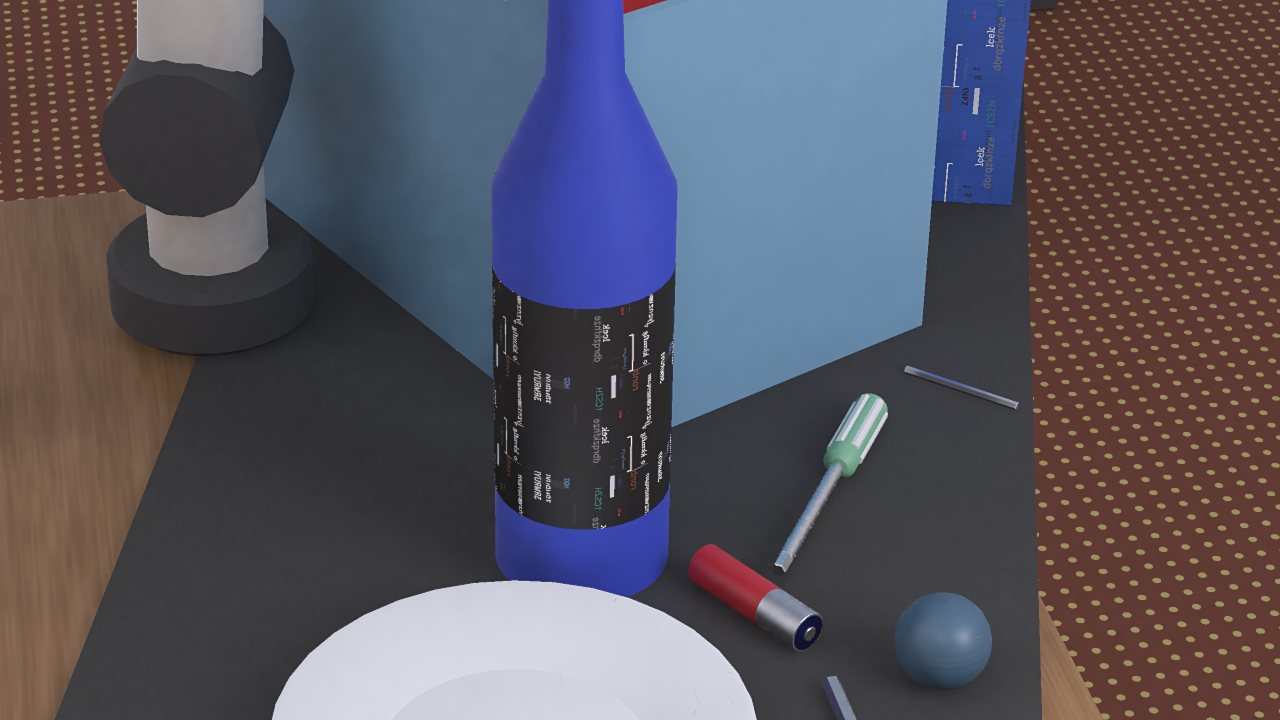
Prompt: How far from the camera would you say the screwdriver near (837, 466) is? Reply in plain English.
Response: The z-distance from the camera to the screwdriver near (837, 466) is 1.39 meters.

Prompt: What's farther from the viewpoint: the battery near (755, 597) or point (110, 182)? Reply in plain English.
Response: Of the battery near (755, 597) and point (110, 182), the one farther from the camera is point (110, 182).

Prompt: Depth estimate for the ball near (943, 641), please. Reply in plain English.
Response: The distance between the lens and the ball near (943, 641) is 1.25 meters.

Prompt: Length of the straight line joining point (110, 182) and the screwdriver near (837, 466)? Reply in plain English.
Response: Point (110, 182) and the screwdriver near (837, 466) sit about 1.97 meters from each other.

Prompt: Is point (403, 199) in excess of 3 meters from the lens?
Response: No

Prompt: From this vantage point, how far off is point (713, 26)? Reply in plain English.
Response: From the lens, point (713, 26) is about 1.33 meters away.

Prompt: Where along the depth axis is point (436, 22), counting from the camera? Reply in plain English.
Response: Relative to the camera, point (436, 22) sits at a depth of 1.40 meters.

